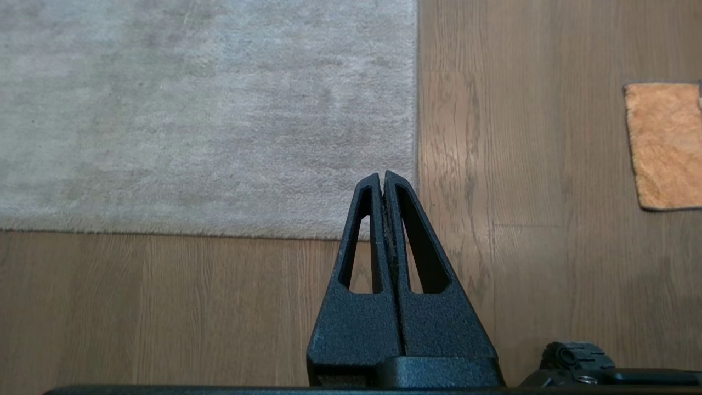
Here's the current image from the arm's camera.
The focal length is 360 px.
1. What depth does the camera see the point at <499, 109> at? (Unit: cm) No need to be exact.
I'd estimate 68 centimeters.
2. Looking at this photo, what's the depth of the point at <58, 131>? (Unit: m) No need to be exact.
Approximately 0.69 meters.
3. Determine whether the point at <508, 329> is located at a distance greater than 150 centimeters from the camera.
no
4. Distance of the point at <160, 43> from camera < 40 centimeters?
no
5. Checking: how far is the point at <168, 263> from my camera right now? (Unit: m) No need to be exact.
Its depth is about 0.66 meters.
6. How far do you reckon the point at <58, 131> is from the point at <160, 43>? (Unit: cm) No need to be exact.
It comes to 26 centimeters.
